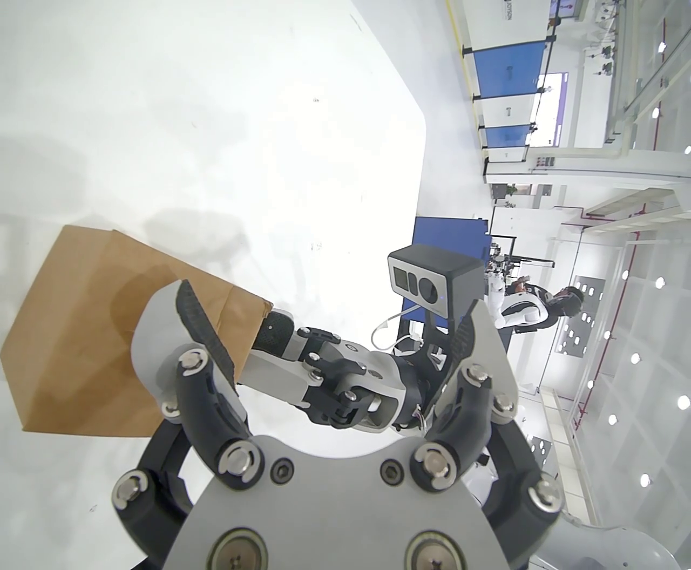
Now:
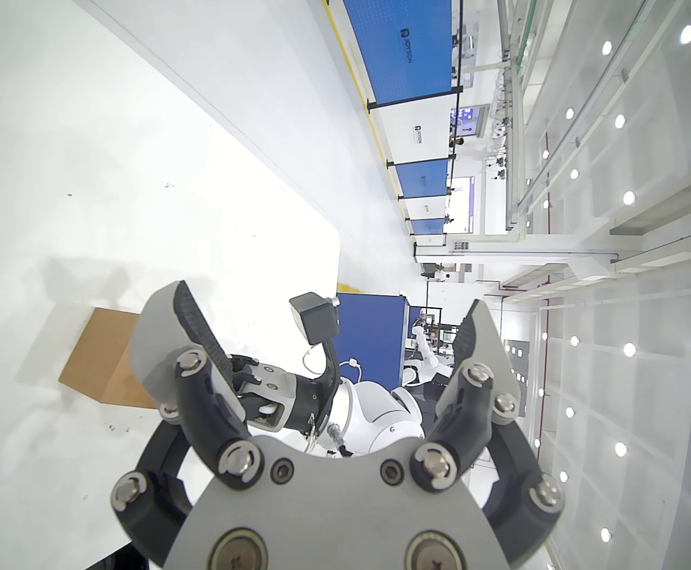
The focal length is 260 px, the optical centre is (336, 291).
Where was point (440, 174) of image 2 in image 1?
[533, 62]
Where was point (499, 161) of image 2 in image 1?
[605, 50]
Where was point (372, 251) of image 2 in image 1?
[436, 168]
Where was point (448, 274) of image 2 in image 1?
[520, 198]
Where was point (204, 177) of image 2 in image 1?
out of view
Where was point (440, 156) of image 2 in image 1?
[535, 38]
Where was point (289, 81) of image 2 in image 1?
out of view
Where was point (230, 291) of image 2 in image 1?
[288, 195]
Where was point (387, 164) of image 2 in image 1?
[464, 51]
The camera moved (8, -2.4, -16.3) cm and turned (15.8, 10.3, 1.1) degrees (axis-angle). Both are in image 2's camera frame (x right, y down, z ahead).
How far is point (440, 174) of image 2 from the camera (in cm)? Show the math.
Same point in image 1: (533, 62)
Lens distortion: too large to triangulate
Depth ≈ 454.2 cm
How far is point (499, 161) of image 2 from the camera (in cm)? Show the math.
Same point in image 1: (605, 50)
Lens distortion: too large to triangulate
Depth ≈ 587.1 cm
